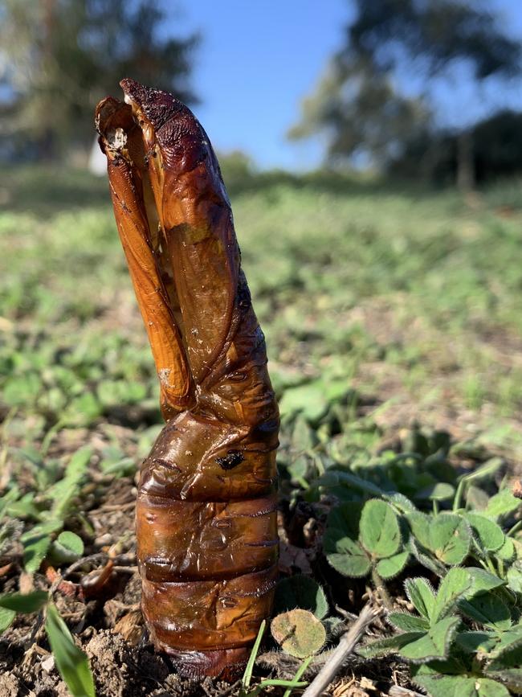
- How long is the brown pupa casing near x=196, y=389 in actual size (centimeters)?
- approx. 8.2 centimeters
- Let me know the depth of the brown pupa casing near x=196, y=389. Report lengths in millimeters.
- approx. 137 millimeters
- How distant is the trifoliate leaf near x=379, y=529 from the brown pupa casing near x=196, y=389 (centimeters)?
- approx. 3.8 centimeters
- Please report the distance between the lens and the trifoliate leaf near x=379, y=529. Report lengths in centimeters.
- approx. 15.0 centimeters
